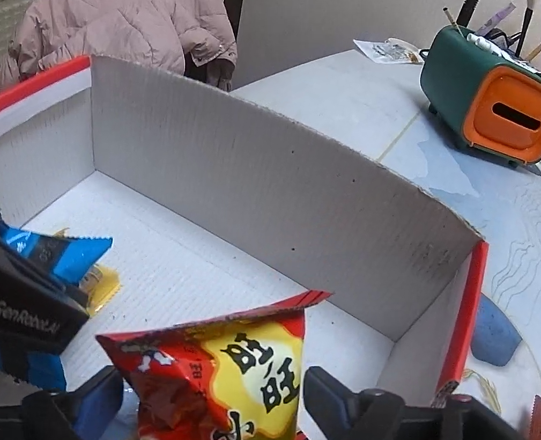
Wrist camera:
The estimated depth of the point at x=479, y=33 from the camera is 18.2 in.
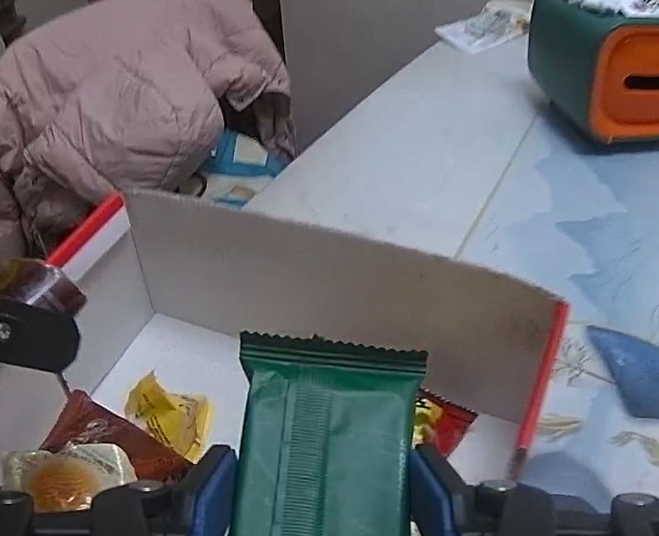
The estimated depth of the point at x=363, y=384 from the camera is 6.1 in.
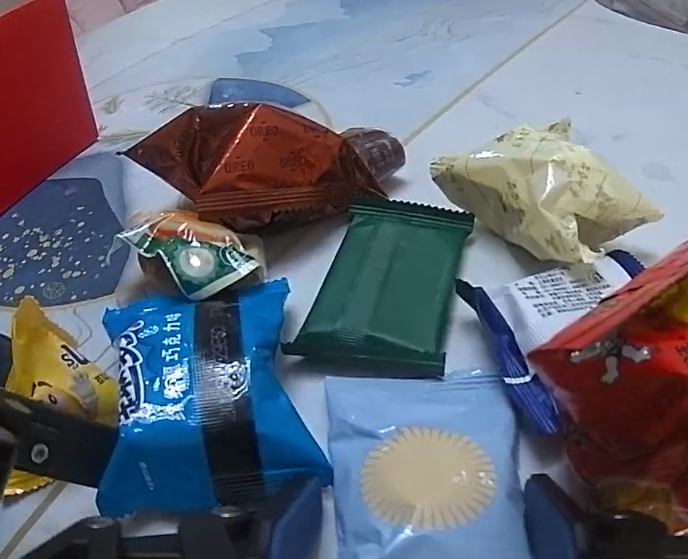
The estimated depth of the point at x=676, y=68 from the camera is 16.1 in.
